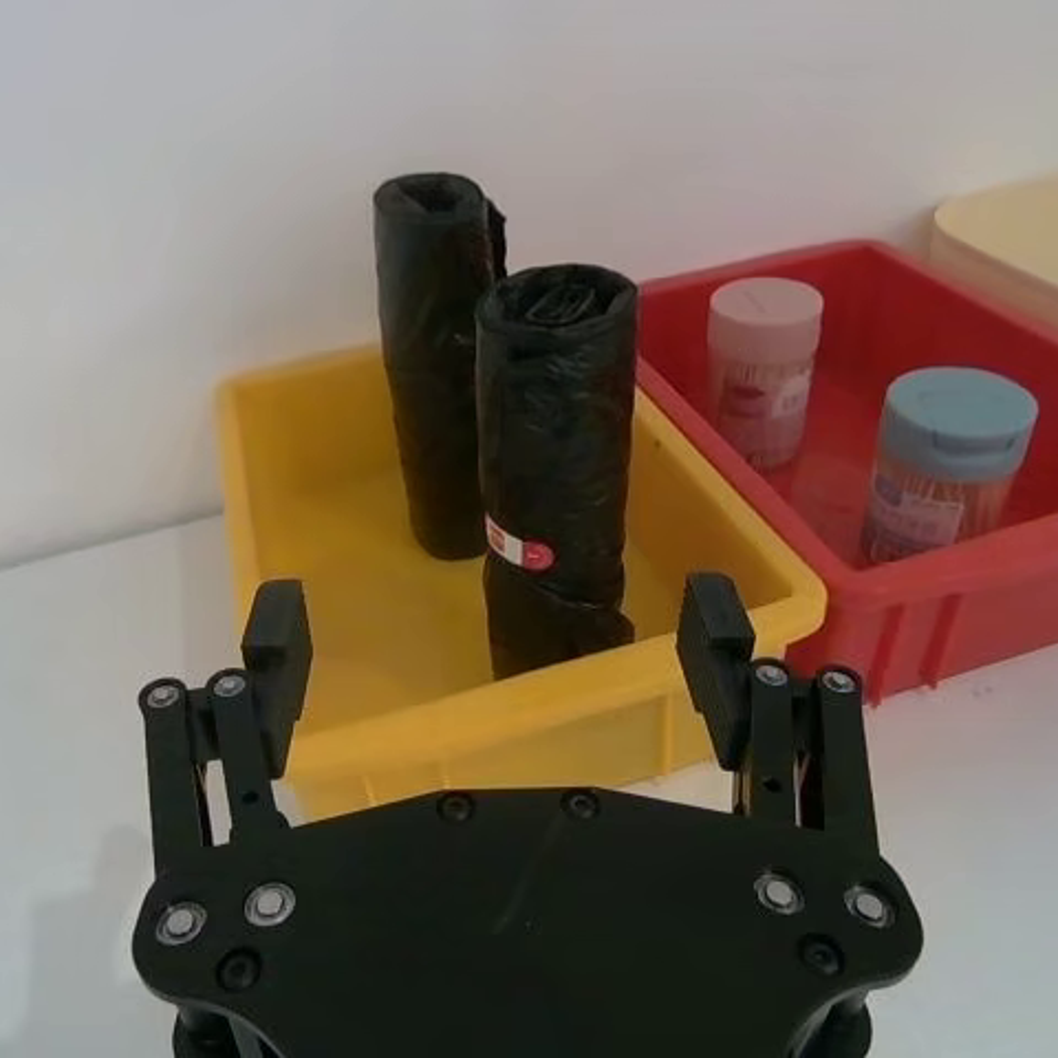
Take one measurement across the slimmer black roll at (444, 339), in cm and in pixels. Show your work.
Physical span ≈ 16.2 cm
Edges: (436, 176), (456, 559)
Span in the image = √((456 − 436)² + (559 − 176)²) = 384 px
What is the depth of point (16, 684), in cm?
36.2
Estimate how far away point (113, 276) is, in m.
0.35
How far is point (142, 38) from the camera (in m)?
0.32
